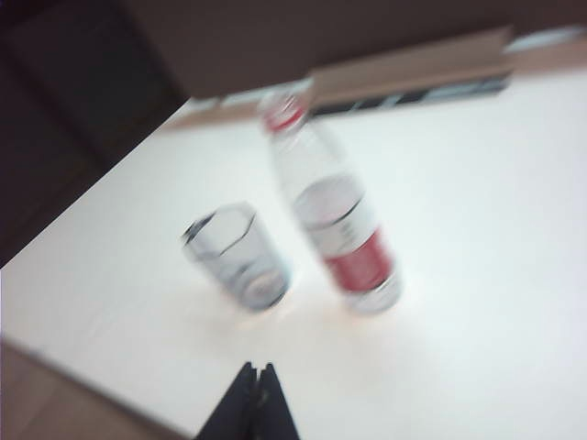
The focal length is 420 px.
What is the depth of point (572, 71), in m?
0.566
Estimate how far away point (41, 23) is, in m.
1.130
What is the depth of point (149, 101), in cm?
135.6
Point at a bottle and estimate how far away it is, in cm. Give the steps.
Position in the image: (333, 210)
Endpoints: (298, 219), (360, 184)
Span in the image = sqrt((360 - 298)^2 + (219 - 184)^2) = 71 px
Real span: about 5.7 cm
Depth = focal length * real span / span in the image = 420 * 5.7 / 71 = 33.7 cm
